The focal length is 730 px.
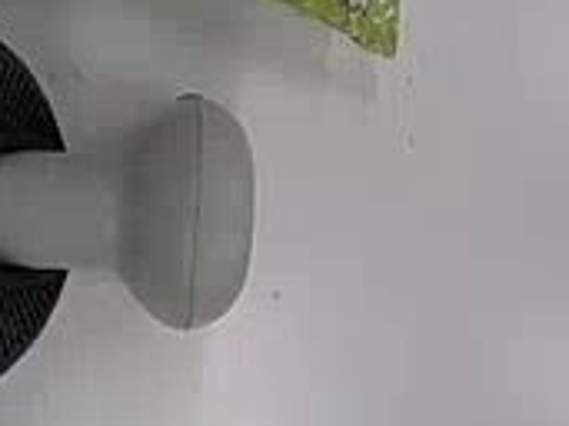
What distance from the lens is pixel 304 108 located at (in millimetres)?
295

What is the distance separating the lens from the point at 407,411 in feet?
1.155

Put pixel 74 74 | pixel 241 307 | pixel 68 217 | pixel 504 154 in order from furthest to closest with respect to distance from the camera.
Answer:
pixel 504 154, pixel 241 307, pixel 74 74, pixel 68 217

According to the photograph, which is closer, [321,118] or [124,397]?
[124,397]

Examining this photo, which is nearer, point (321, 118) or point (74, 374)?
point (74, 374)

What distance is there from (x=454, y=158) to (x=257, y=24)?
0.131 metres

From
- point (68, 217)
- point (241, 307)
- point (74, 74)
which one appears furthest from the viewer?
point (241, 307)

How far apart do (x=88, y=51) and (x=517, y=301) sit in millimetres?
274

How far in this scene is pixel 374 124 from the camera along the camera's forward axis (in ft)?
1.051

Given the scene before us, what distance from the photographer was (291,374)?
0.995 feet

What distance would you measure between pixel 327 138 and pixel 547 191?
0.169 meters

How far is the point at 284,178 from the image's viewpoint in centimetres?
29.2

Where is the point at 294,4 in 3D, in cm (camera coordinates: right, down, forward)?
(0.3, -7.3, 25.4)

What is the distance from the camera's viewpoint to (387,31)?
285 millimetres

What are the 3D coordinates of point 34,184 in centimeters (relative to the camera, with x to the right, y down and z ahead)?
(-7.1, -0.8, 20.4)

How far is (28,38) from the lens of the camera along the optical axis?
0.224 meters

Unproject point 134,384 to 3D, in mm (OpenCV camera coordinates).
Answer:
(-54, 61, 259)

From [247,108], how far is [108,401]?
0.390ft

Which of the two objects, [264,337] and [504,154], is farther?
[504,154]

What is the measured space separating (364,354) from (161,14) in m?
0.174

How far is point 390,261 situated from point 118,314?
13.6 cm

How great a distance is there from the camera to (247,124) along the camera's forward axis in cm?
27.8

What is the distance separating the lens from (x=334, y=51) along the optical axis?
302 millimetres
